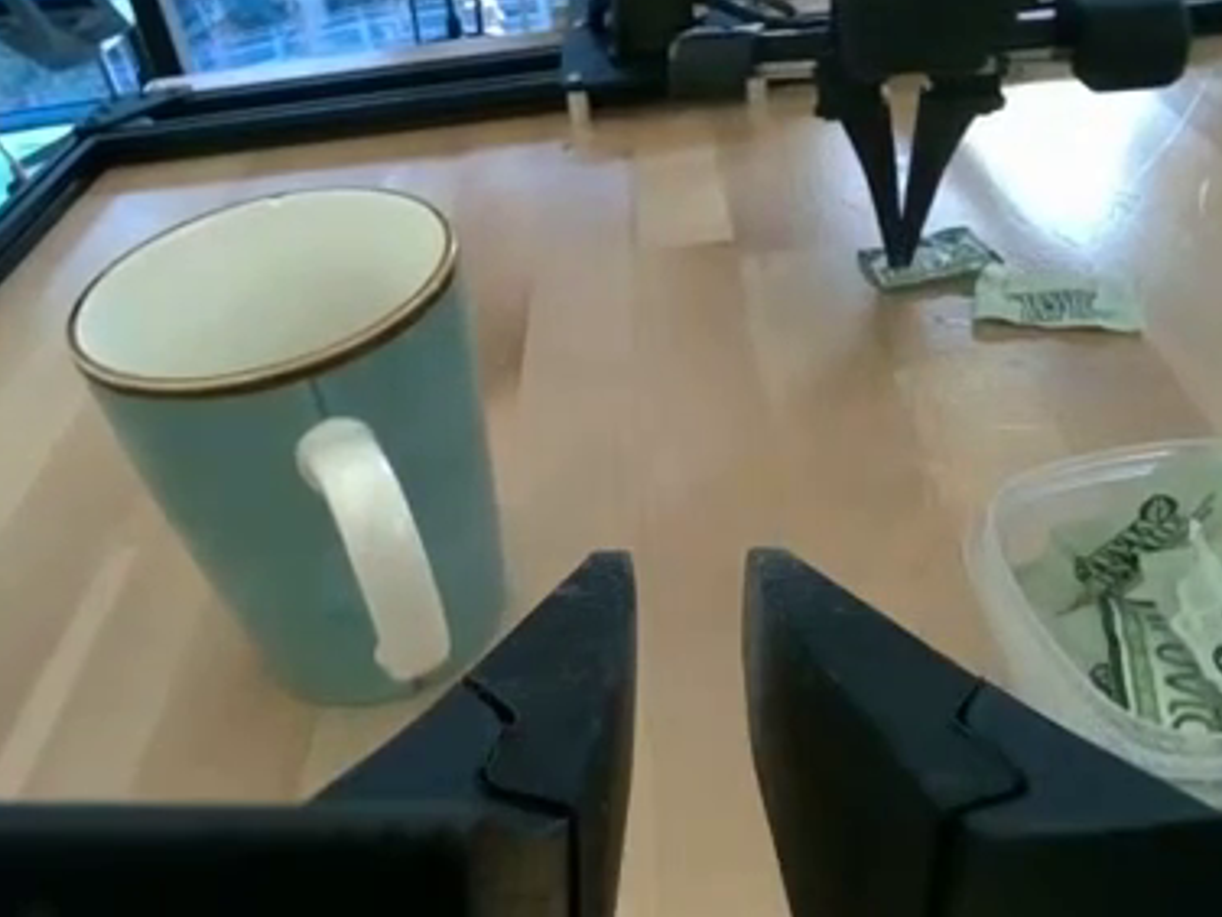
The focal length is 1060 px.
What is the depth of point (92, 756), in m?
0.29
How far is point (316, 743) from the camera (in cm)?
28.8
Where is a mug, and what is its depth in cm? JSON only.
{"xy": [268, 330], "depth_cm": 26.2}
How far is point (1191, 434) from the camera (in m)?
0.34
